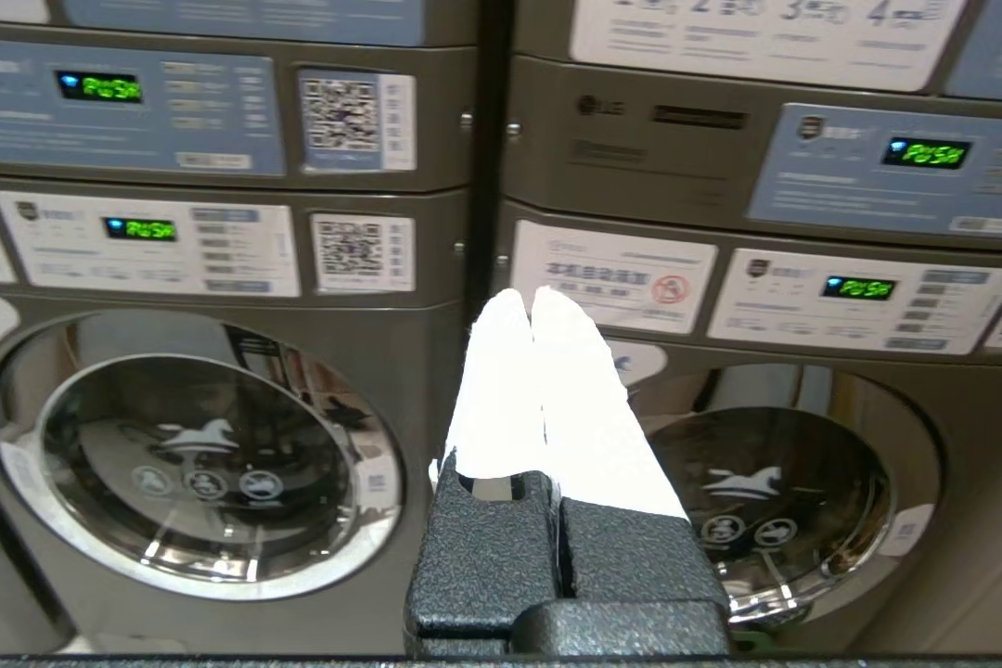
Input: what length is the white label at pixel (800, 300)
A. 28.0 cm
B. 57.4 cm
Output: A. 28.0 cm
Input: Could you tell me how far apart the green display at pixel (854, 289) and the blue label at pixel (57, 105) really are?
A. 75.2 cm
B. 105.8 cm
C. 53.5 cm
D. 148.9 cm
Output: A. 75.2 cm
